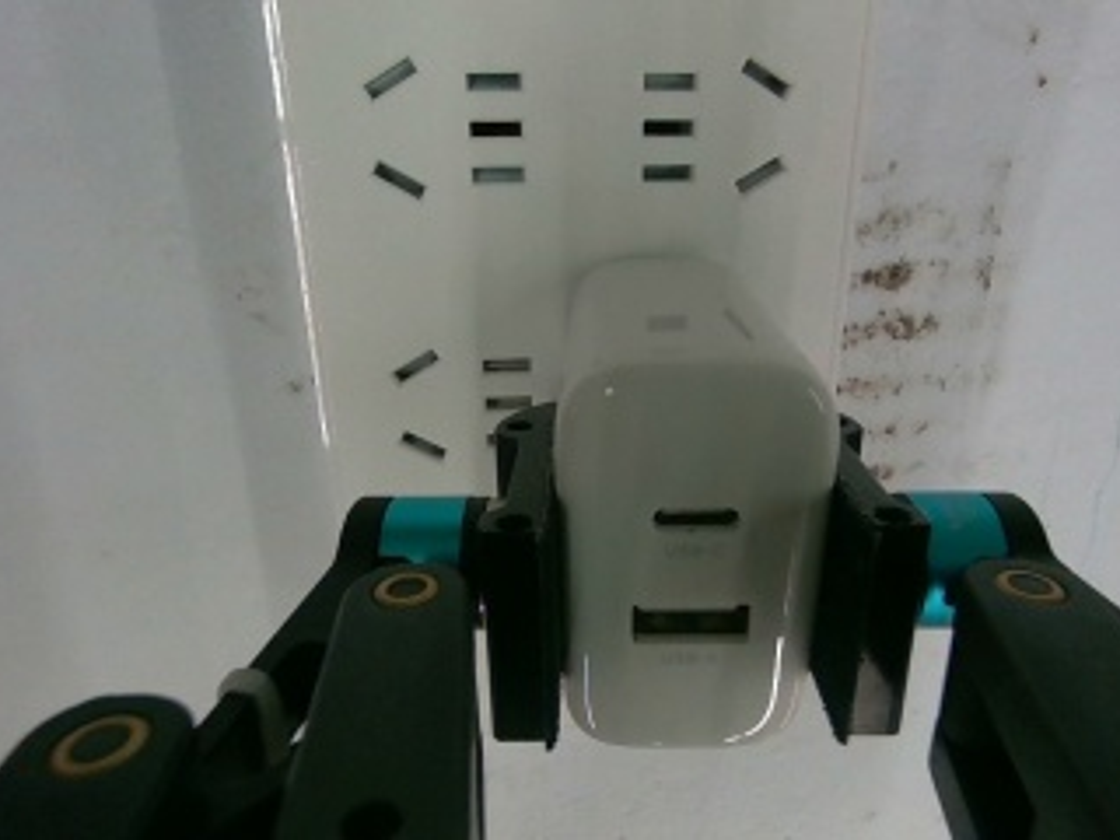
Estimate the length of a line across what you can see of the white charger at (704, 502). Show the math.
True size ≈ 2.8 cm
Edges: (565, 502), (824, 502)
Size in pixels = 824 - 565 = 259 px
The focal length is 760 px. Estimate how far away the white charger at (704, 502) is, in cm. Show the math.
Distance from the camera = focal length × true size / size in pixels = 760 × 2.8 / 259 = 8.2 cm
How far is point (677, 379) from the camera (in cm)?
7.5
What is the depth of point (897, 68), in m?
0.14
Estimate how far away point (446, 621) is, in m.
0.07
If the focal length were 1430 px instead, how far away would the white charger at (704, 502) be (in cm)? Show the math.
Distance from the camera = focal length × true size / size in pixels = 1430 × 2.8 / 259 = 15.5 cm
